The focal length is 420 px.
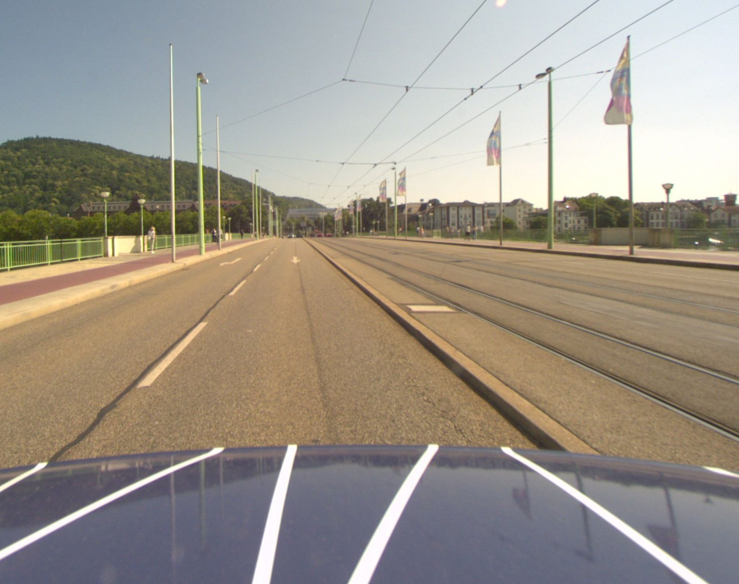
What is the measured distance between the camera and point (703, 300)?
31.9 feet

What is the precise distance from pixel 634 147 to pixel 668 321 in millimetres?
16099

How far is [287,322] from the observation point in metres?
7.43

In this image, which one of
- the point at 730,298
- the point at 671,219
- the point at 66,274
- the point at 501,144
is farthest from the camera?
the point at 501,144

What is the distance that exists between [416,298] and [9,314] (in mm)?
8243

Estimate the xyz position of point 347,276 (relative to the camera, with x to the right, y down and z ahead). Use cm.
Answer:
(-81, -49, 1325)

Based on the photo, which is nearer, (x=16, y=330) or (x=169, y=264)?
(x=16, y=330)

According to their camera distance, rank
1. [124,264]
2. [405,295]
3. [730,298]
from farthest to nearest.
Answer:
[124,264] → [730,298] → [405,295]

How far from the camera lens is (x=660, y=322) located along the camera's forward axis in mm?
7785

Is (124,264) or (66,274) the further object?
(124,264)

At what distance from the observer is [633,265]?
1970cm

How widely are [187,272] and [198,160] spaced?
9.61 metres

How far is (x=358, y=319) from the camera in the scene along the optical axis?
7798 mm

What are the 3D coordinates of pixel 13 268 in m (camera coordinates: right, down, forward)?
(-12.76, -0.72, 12.85)

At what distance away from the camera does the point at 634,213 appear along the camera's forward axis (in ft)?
69.2

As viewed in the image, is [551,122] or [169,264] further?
[551,122]

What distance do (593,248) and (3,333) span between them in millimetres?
29235

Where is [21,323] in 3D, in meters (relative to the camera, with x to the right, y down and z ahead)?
(-6.20, 0.62, 6.53)

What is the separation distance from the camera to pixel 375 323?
745 centimetres

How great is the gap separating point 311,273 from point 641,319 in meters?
10.0

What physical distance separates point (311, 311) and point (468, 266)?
9.78 meters

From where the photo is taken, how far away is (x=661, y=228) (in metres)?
27.3

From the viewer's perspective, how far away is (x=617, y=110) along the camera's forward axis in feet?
65.7
